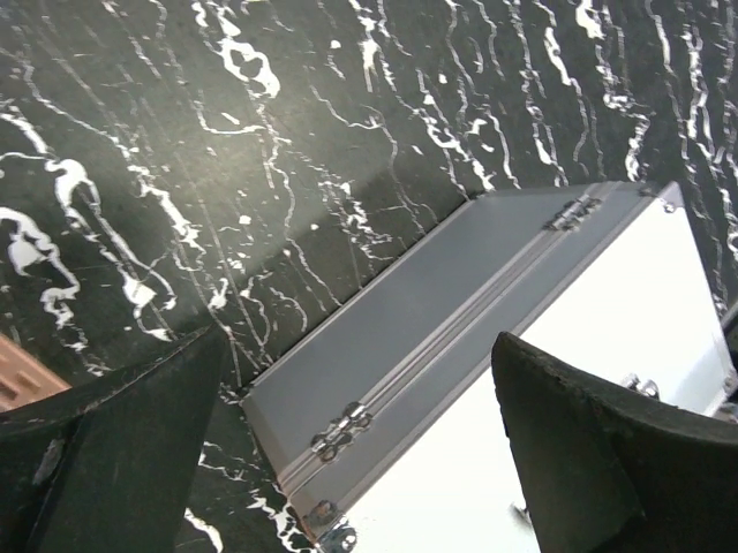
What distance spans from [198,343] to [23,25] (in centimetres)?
22.9

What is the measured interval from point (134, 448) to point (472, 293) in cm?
19.6

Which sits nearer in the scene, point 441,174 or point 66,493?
point 66,493

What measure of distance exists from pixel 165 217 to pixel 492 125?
267 millimetres

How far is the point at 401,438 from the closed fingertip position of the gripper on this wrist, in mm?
68

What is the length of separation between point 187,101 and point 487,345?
0.226 meters

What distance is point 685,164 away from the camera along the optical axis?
497 millimetres

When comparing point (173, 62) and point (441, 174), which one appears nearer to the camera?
point (173, 62)

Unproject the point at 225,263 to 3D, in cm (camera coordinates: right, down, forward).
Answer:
(-8.9, -1.1, 29.8)

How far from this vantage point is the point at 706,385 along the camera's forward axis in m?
0.276

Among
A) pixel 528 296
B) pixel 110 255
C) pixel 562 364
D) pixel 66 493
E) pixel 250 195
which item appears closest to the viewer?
pixel 66 493

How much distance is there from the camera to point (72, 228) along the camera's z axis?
0.847 ft

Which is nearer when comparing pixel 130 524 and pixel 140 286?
pixel 130 524

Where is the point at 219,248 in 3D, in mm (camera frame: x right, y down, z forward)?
(-92, -20, 295)

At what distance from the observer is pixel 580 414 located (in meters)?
0.088

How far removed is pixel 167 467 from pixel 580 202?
255mm

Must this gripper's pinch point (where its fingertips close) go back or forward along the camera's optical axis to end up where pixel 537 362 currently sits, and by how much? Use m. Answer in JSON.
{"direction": "back", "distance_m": 0.038}

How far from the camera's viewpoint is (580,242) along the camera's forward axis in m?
0.236

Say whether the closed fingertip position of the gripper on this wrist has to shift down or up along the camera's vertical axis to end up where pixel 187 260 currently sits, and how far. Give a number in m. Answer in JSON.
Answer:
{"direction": "up", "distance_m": 0.031}

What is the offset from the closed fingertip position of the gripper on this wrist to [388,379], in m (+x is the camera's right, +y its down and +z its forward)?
(0.016, 0.032, 0.081)

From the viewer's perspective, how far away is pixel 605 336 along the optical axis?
0.230 m

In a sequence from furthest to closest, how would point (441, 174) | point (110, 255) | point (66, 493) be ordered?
point (441, 174) > point (110, 255) > point (66, 493)

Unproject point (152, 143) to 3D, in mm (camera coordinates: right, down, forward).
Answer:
(-125, -82, 270)

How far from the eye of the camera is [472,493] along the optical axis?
204mm

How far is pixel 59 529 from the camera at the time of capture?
71 mm

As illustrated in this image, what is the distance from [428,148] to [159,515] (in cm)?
31.1

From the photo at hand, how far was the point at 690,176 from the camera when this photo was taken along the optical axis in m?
0.504
